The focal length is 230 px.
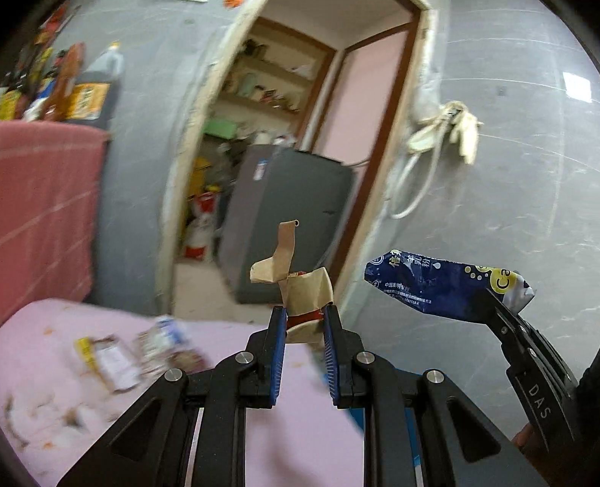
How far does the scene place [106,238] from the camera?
1.641 feet

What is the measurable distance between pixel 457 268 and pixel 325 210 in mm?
1117

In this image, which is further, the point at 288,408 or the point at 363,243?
the point at 363,243

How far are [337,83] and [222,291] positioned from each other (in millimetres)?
1823

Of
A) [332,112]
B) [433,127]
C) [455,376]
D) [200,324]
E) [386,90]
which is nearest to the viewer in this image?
[200,324]

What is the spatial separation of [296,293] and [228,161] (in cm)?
156.7

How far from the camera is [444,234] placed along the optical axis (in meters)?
0.721

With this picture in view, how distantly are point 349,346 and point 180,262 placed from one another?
154.8 cm

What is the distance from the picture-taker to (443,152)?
74.4 centimetres

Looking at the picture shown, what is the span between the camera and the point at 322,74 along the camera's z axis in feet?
5.465

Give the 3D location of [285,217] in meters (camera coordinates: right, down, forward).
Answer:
(-0.073, -0.129, 1.139)

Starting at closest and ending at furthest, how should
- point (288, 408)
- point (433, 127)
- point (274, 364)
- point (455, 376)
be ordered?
point (274, 364), point (288, 408), point (455, 376), point (433, 127)

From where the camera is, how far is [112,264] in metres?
0.531

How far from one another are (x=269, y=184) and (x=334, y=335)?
1.005m

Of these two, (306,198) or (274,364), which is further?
(306,198)

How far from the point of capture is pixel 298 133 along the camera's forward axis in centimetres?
183.0

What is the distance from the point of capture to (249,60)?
144.2 centimetres

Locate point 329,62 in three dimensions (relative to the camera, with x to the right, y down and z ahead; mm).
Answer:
(261, -1643, 1625)

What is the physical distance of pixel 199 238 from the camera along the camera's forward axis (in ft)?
4.882

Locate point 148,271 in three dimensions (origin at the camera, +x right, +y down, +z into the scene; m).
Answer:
(-0.461, 0.081, 0.599)

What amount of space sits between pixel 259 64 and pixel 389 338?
2.123 m

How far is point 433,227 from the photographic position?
770 millimetres
